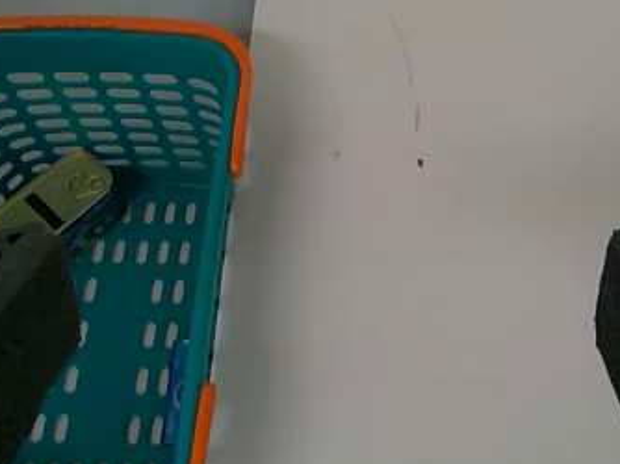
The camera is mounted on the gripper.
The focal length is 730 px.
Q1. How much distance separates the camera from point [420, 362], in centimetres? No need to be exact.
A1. Around 45cm.

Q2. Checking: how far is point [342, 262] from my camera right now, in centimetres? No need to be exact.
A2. Around 48cm.

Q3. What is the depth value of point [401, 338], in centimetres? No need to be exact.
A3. Around 45cm.

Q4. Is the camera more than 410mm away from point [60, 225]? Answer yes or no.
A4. Yes.

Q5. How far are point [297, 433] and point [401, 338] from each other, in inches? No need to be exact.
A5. Around 3in.

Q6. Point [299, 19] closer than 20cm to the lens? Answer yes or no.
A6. No.

